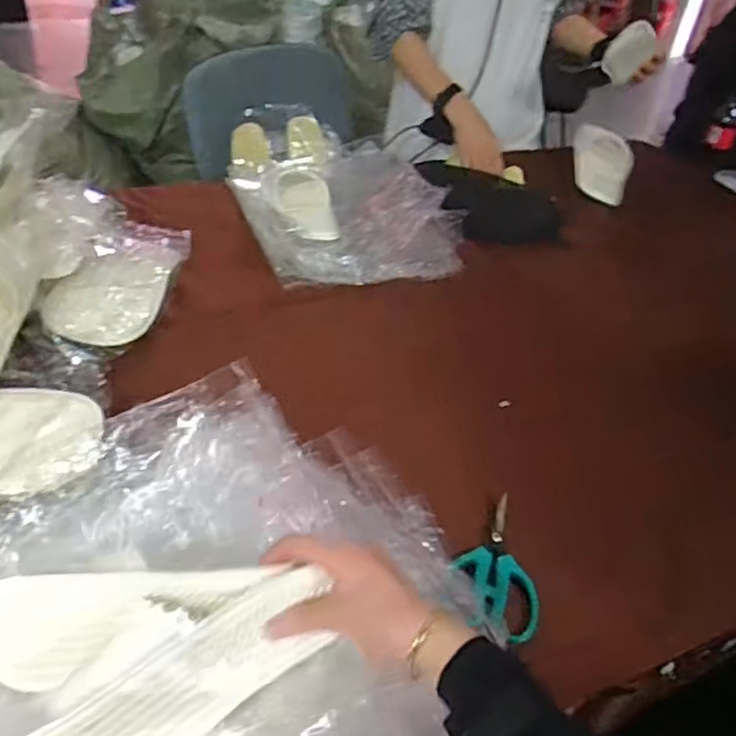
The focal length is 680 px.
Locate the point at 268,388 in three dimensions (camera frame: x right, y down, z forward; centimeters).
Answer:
(-14.4, 2.9, 99.0)

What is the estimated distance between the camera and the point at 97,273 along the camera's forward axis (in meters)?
0.83

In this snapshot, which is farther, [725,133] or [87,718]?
[725,133]

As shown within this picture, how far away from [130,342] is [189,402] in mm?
220

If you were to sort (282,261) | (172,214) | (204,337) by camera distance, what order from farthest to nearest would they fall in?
(172,214) > (282,261) > (204,337)

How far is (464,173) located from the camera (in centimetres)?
123.0

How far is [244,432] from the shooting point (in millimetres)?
583

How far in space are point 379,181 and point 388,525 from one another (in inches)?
27.50

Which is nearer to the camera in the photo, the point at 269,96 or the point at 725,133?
the point at 725,133

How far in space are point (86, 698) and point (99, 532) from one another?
15.6 cm

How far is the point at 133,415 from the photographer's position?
0.60m

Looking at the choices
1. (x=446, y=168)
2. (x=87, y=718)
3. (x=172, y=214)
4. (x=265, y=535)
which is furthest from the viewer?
(x=446, y=168)

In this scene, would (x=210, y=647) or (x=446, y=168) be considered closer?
(x=210, y=647)

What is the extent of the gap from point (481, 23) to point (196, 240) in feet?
2.30

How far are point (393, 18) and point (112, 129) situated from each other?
4.010 feet

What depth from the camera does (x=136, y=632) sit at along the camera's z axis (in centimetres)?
43.3

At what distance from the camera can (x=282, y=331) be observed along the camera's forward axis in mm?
984

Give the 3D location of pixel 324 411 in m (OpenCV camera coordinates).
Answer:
(-0.064, 0.064, 1.002)

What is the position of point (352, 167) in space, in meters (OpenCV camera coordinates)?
(-0.028, -0.356, 1.221)

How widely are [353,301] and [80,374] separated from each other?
0.39 meters

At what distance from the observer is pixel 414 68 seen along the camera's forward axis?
4.113 feet

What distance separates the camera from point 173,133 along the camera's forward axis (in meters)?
2.08

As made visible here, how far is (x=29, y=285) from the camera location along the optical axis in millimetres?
735
